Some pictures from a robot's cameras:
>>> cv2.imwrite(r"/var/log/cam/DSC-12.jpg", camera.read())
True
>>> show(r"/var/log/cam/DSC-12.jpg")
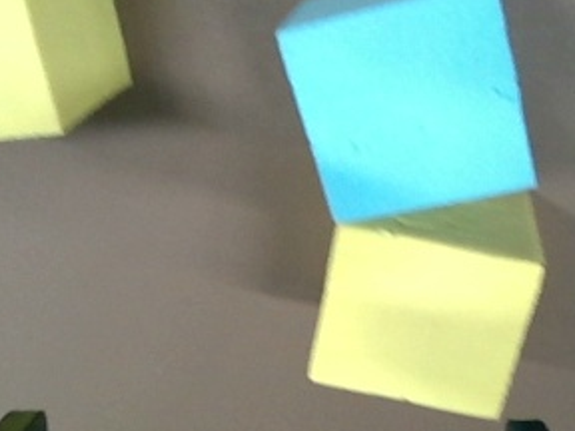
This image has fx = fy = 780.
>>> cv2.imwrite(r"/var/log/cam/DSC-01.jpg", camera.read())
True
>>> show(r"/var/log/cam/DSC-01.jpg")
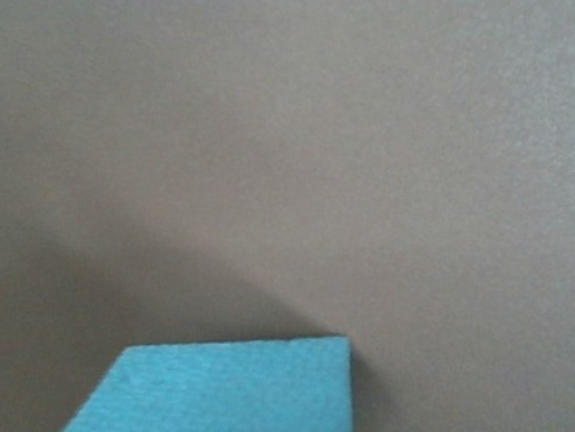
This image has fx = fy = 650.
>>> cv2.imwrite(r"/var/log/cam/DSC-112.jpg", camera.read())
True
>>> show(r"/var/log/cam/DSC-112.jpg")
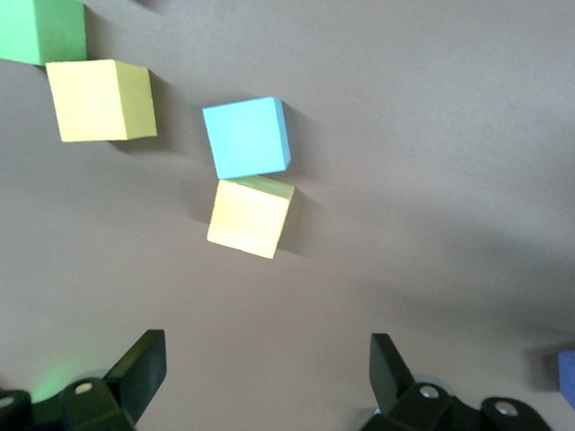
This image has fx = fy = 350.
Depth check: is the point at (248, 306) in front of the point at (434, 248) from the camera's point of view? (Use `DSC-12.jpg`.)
nope
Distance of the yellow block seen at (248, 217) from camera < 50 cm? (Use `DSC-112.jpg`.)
yep
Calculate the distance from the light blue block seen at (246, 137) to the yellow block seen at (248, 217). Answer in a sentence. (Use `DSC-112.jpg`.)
The 3D distance between the light blue block seen at (246, 137) and the yellow block seen at (248, 217) comes to 7.0 cm.
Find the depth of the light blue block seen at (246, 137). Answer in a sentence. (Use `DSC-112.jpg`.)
The image puts the light blue block seen at (246, 137) at a depth of 28.5 cm.
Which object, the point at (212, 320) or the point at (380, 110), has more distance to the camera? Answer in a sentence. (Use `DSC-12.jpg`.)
From the camera's viewpoint, the farther of the point at (212, 320) and the point at (380, 110) is the point at (212, 320).
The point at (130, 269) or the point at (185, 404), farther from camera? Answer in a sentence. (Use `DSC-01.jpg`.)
Comparing how far the point at (130, 269) and the point at (185, 404) are from the camera, the farther is the point at (130, 269).
